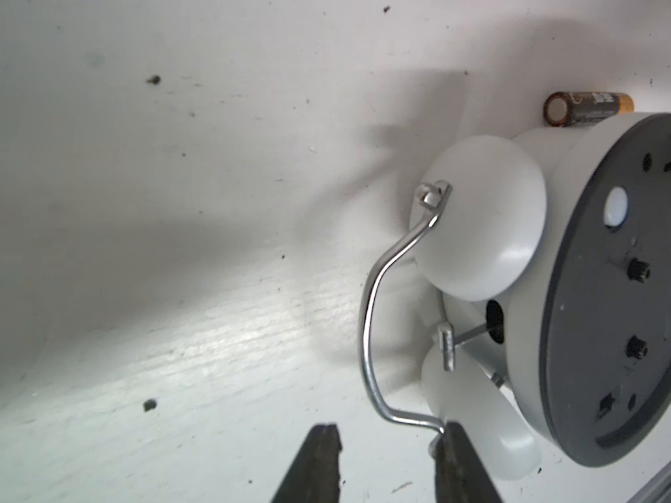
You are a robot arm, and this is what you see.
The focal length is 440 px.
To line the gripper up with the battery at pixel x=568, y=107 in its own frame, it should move 7.5 centimetres right and 3.6 centimetres up.
